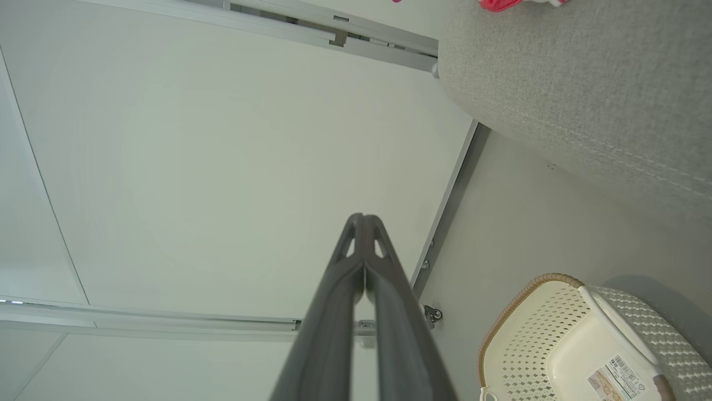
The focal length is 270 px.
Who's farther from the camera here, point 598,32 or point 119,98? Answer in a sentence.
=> Depth comparison of point 598,32 and point 119,98: the farther is point 119,98.
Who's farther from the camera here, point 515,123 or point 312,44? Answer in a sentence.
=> Depth comparison of point 515,123 and point 312,44: the farther is point 312,44.
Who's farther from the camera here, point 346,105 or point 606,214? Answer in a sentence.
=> Depth comparison of point 346,105 and point 606,214: the farther is point 346,105.
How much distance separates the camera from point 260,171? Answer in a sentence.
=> Point 260,171 has a depth from the camera of 78.3 centimetres.
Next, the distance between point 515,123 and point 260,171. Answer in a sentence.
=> distance from point 515,123 to point 260,171 is roughly 67.2 centimetres
